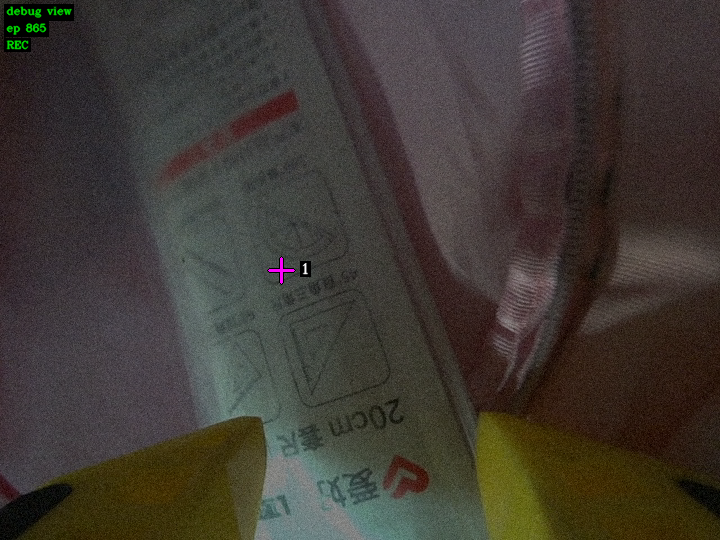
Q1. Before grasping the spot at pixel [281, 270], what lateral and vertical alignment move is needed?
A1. 21 mm left and 24 mm up

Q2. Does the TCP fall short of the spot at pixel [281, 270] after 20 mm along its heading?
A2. yes

